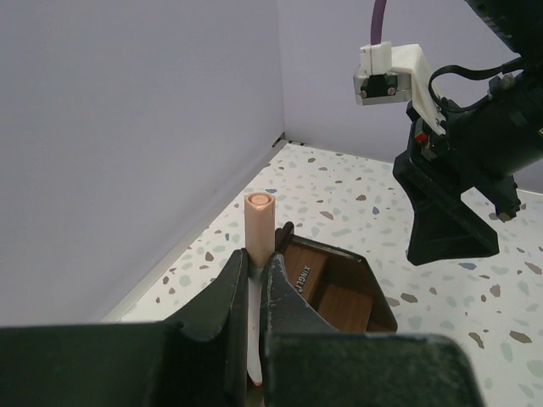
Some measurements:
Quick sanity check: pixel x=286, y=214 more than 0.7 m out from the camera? no
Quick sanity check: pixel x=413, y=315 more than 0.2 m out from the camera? yes
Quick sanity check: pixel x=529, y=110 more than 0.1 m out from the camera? yes
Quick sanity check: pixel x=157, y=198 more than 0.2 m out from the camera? yes
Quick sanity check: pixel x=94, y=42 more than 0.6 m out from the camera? no
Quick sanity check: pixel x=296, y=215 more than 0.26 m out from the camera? yes
